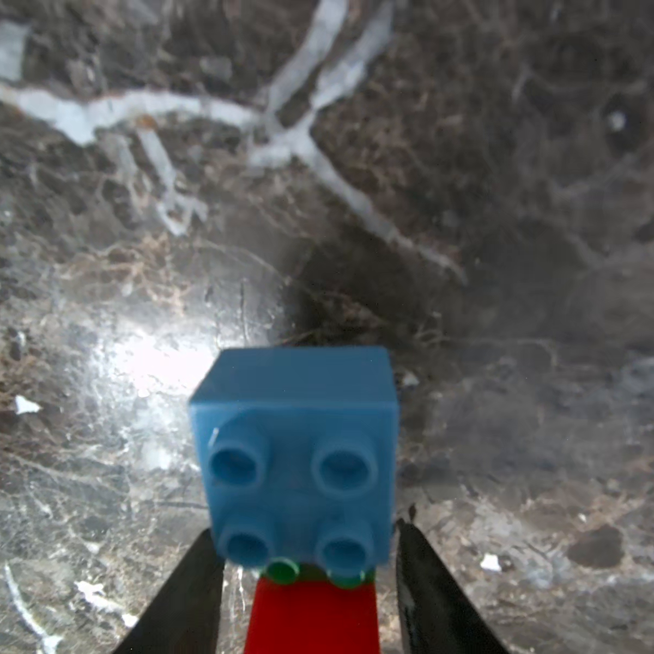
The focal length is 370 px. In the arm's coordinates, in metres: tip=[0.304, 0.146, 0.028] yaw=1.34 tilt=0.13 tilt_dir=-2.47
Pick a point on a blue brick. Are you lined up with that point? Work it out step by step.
Blue brick: at (292, 412)
Spot straight below the gripper: (305, 545)
Gap right in the image ≈ 0.001 m
Gap up in the image ≈ 0.053 m
Image right, in the arm's axes = (cos(yaw), sin(yaw)) = (cos(1.34), sin(1.34)) = (0.229, 0.973)
Image up, in the arm's axes = (-sin(yaw), cos(yaw)) = (-0.973, 0.229)
Move = gap right × image right + gap up × image up = 0.001 × (0.229, 0.973) + 0.053 × (-0.973, 0.229) = (-0.051, 0.013) m
New position = tip + move = (0.304, 0.146) + (-0.051, 0.013) = (0.253, 0.159) m
Distance to move = √((-0.051)² + 0.013²) = 0.053 m
Lined up (within 0.02 m)? 0.053 ≥ 0.02, so no
